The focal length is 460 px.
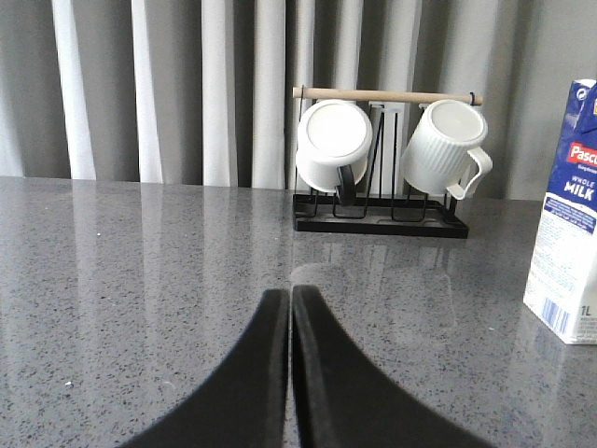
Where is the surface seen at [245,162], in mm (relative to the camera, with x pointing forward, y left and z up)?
(797, 92, 74)

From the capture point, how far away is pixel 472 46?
2.322 ft

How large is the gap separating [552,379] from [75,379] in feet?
1.044

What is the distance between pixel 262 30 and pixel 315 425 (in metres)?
0.710

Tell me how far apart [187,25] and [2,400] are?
616 millimetres

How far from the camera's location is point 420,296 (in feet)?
1.403

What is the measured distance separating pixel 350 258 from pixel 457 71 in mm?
399

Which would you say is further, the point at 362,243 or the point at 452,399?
the point at 362,243

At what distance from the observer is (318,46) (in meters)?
0.728

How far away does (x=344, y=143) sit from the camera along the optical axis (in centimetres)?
51.8

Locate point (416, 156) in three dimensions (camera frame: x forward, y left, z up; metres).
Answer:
(0.569, -0.146, 0.060)

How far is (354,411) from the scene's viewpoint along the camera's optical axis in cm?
6.4

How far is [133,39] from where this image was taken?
71.1cm

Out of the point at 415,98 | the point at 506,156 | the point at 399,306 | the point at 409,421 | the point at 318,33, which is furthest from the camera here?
the point at 506,156

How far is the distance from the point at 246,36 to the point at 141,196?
0.306 metres

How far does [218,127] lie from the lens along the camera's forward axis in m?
0.751

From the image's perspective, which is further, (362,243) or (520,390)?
(362,243)

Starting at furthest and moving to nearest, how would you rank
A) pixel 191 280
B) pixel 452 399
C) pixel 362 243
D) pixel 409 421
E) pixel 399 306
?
pixel 362 243 → pixel 191 280 → pixel 399 306 → pixel 452 399 → pixel 409 421

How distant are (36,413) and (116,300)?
13.4cm

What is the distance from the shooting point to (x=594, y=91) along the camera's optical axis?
1.159ft

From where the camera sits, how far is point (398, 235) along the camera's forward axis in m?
0.587

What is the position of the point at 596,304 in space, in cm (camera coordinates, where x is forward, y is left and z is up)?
(35.3, -22.7, -7.6)

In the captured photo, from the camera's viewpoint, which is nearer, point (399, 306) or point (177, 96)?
point (399, 306)
